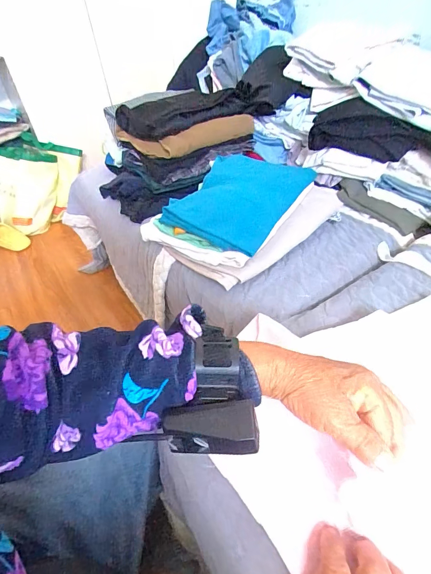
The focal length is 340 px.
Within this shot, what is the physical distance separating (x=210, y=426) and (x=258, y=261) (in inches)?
13.84

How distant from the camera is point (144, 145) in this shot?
0.763m

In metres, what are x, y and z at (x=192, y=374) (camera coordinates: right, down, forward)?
(-0.018, 0.068, 0.262)

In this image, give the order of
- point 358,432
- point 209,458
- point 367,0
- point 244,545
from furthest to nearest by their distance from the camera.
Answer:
point 367,0 → point 209,458 → point 244,545 → point 358,432

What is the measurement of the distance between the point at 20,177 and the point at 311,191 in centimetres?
165.4

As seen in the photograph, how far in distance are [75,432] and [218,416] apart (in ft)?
0.340

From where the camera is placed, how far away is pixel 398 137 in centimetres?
61.6

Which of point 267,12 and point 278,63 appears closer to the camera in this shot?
point 278,63

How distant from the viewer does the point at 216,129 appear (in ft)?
2.519

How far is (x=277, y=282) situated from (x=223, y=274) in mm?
89

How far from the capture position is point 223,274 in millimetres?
560

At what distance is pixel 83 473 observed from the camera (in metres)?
0.350

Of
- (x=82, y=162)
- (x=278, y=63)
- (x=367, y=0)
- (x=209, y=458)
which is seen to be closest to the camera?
(x=209, y=458)

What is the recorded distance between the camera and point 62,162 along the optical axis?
1.708m

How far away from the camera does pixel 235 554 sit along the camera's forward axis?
304 millimetres

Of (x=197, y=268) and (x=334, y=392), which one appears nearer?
(x=334, y=392)

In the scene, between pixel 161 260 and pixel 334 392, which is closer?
pixel 334 392

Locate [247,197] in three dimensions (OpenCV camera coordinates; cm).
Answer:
(5.8, -16.3, 61.9)

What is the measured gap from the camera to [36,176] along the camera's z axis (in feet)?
5.747

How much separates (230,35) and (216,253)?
0.709 m

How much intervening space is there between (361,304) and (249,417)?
315 millimetres

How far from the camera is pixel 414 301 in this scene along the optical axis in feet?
1.573

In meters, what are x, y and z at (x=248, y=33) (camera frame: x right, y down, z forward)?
(0.085, -0.652, 0.875)
